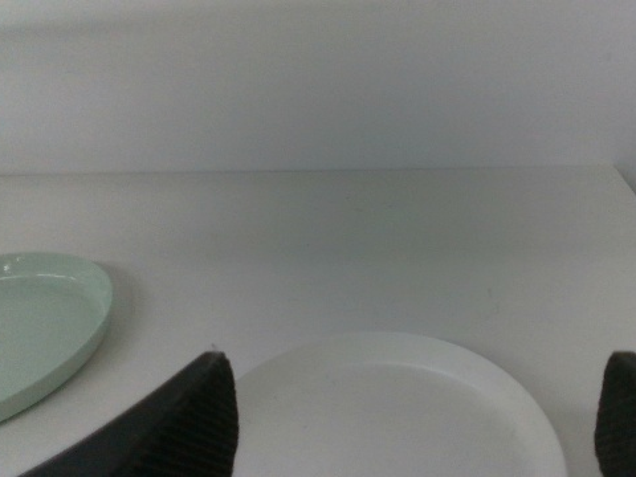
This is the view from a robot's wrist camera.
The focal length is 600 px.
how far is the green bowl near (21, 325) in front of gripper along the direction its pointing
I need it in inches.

About 10.3 inches.

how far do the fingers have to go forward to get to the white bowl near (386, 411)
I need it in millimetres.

About 175 millimetres.

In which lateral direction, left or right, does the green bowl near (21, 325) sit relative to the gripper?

Left.

